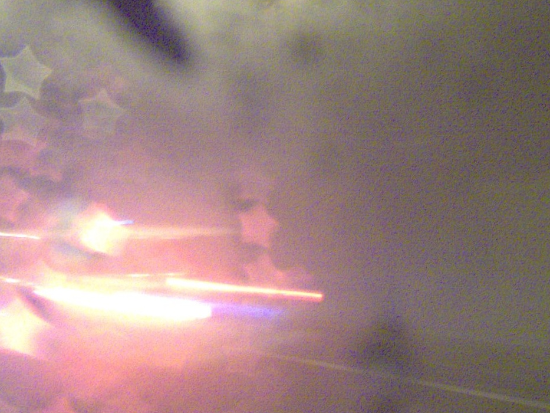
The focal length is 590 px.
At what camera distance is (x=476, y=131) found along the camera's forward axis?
271 inches

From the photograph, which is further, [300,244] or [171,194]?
[171,194]

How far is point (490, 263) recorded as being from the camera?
6.70 metres

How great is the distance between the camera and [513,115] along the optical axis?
657 centimetres

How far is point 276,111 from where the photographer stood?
8.93 m

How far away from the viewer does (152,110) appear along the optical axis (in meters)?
10.8

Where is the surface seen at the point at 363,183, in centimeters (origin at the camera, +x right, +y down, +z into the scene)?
(122, -30, 802)

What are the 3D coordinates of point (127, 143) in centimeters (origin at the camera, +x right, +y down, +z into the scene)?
(-287, -119, 1155)

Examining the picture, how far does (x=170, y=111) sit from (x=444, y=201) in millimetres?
5348

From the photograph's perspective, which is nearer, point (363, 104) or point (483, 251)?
point (483, 251)

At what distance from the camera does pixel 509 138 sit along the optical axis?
659cm

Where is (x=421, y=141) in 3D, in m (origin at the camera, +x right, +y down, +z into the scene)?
(1.85, -0.80, 7.38)

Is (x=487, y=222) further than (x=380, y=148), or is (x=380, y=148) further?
(x=380, y=148)

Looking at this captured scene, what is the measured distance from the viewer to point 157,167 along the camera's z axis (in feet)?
36.1

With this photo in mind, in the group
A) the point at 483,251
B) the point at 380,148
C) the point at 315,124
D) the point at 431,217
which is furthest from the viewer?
the point at 315,124

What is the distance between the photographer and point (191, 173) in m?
10.3

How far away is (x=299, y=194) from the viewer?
8.71m

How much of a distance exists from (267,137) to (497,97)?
3.54 metres

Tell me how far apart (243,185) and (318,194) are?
1.60 meters

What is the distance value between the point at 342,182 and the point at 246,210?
1955 millimetres

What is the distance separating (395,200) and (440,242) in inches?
32.4

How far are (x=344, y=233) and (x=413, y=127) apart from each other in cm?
171

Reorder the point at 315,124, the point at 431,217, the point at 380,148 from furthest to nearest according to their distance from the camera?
1. the point at 315,124
2. the point at 380,148
3. the point at 431,217
